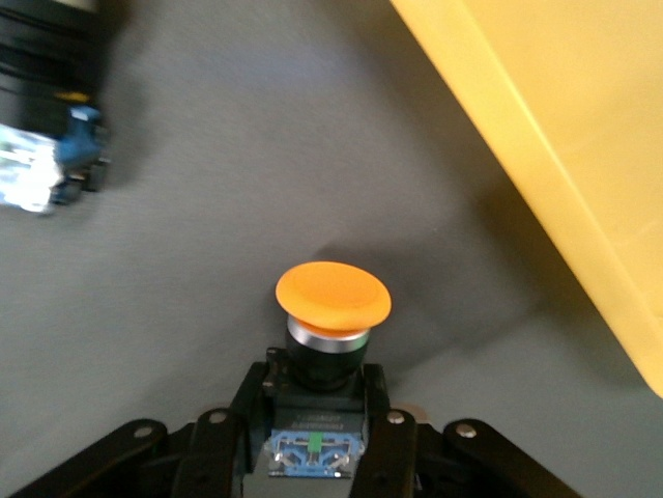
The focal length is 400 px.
From the image, the width of the orange-yellow button at (337, 298) is estimated at 3.8 cm.
